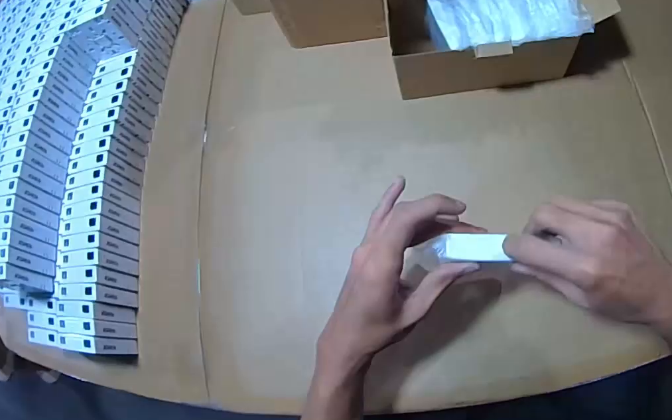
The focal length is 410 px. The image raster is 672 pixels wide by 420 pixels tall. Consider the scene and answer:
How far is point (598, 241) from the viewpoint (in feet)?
0.729

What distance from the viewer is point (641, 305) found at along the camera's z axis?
0.215m

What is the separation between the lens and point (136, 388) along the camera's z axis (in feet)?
1.603

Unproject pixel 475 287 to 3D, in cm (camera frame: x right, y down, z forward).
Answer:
(14.4, 8.7, 41.5)

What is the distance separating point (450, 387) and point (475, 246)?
0.634 ft

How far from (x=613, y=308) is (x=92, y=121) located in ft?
2.145

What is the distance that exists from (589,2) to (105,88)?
0.666 meters

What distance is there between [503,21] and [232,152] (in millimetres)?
382

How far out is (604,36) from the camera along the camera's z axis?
43.5 cm

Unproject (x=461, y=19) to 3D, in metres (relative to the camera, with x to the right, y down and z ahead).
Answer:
(0.132, -0.206, 0.394)

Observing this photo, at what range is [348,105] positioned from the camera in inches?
20.12

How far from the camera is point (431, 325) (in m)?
0.420

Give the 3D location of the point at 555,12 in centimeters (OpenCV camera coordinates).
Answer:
(23.5, -21.5, 36.2)

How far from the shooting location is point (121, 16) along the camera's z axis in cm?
48.7

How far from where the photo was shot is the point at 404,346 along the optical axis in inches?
16.60

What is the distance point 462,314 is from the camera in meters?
0.413
